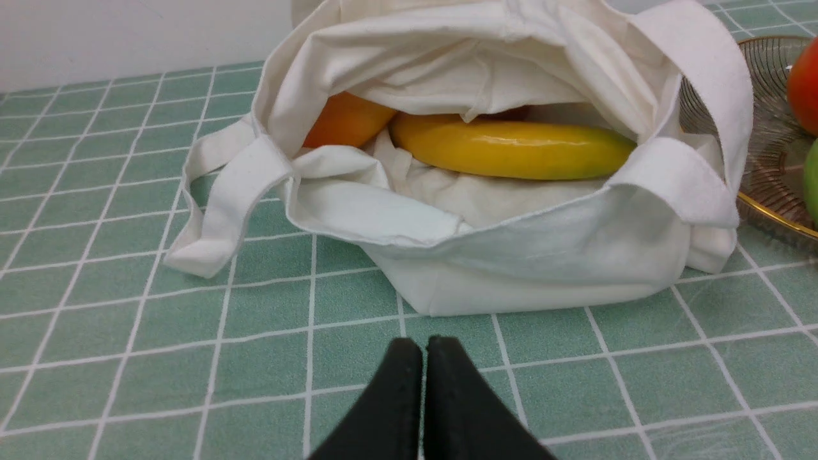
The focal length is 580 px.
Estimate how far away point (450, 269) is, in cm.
26.5
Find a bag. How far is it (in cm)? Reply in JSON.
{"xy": [524, 255], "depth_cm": 24.6}
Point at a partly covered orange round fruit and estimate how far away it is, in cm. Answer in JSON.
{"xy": [345, 119], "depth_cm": 35.1}
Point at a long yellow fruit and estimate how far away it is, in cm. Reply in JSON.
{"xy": [511, 149], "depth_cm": 34.5}
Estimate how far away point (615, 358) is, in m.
0.278
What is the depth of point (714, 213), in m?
0.217
